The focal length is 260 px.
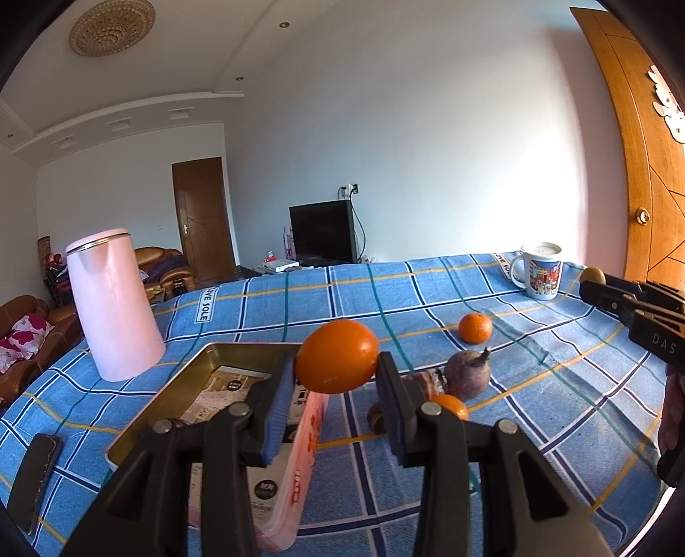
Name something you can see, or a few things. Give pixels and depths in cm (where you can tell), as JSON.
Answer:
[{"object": "open pink tin", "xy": [188, 372], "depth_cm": 24.1}, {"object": "stem", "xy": [486, 354], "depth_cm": 20.0}, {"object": "printed mug", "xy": [540, 269], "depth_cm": 37.4}, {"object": "wooden door", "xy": [642, 171]}, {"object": "tall pink kettle", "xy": [114, 309], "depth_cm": 27.0}]

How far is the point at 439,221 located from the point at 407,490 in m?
1.405

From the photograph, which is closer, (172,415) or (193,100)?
(172,415)

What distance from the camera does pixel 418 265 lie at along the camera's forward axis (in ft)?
1.605

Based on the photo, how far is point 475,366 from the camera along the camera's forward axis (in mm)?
205

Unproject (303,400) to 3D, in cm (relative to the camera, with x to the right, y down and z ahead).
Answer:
(-3.2, 10.7, 24.5)

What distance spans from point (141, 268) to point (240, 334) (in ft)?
11.494

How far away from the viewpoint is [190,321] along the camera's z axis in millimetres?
422

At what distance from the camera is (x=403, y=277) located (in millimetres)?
474

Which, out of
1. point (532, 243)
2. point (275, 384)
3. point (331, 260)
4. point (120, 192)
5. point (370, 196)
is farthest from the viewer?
point (120, 192)

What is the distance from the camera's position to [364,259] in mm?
1757

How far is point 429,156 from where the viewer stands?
48.40 inches

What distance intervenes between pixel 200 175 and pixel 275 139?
6.779ft

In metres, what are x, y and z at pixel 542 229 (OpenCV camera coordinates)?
(0.947, -0.294, 0.894)

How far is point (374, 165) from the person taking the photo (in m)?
1.550

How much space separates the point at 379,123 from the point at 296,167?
1083 millimetres

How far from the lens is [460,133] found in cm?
103.5

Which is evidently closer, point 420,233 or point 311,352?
point 311,352
